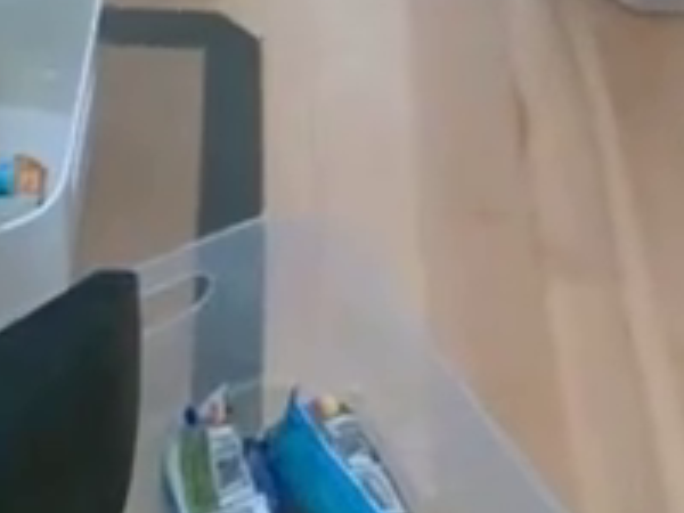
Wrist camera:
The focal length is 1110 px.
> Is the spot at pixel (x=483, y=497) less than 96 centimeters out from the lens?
Yes.
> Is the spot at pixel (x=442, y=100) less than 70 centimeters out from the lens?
Yes.
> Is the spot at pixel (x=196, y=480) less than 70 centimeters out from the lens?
Yes.
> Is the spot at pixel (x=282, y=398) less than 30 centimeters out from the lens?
No.
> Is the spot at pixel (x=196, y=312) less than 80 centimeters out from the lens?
Yes.
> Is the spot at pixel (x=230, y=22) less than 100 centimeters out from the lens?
Yes.
